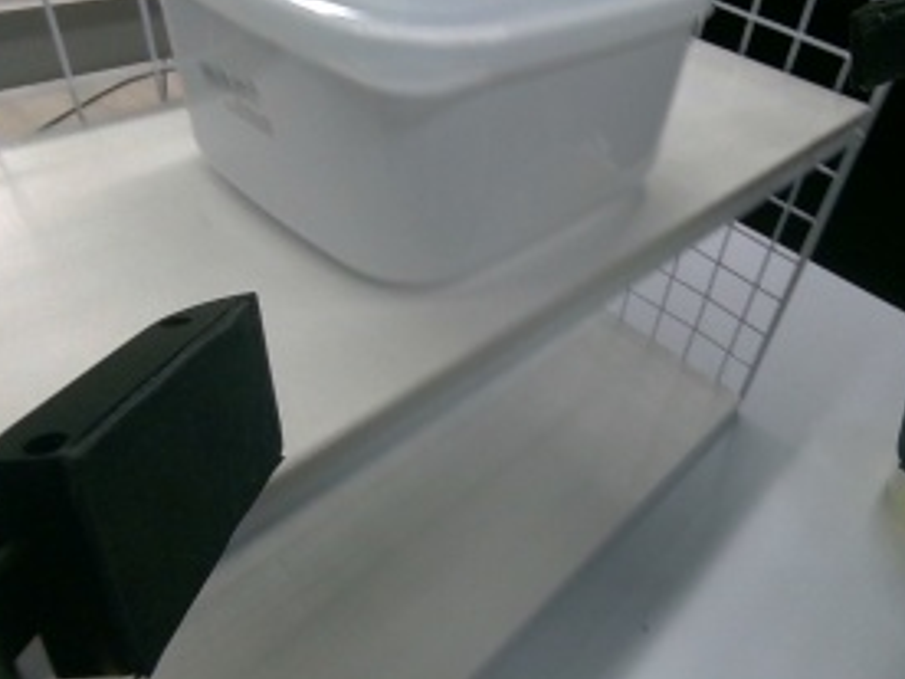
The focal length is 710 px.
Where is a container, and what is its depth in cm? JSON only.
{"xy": [427, 93], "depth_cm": 13.7}
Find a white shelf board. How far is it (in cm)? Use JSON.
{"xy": [349, 618], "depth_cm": 30.4}
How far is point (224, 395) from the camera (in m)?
0.081
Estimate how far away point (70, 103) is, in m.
1.768
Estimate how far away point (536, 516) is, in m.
0.353
